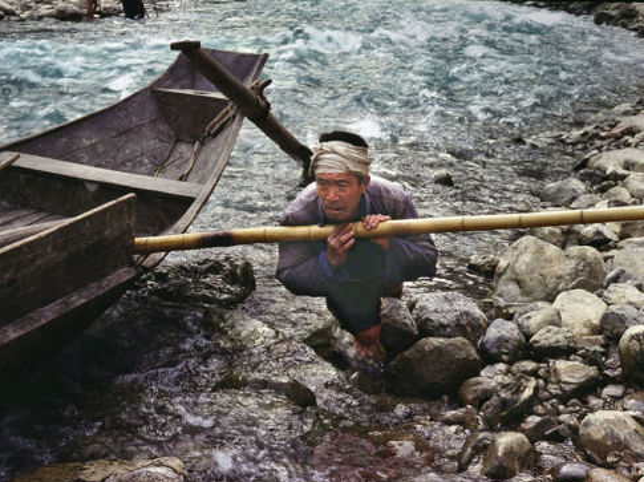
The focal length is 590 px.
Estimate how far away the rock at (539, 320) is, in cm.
428.5
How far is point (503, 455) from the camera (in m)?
3.195
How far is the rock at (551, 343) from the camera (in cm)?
403.5
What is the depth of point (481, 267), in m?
5.625
